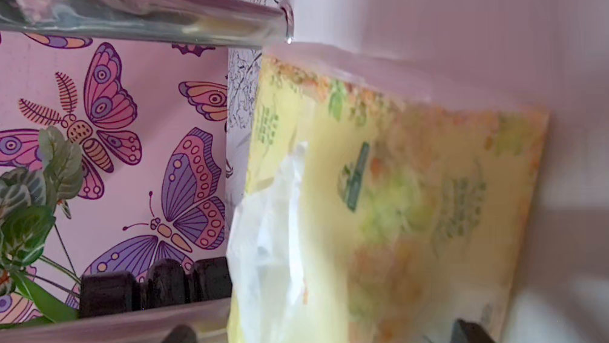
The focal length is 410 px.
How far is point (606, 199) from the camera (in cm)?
9.1
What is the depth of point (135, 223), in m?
0.631
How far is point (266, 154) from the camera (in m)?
0.147
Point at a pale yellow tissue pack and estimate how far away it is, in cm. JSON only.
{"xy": [380, 217], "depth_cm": 9.3}
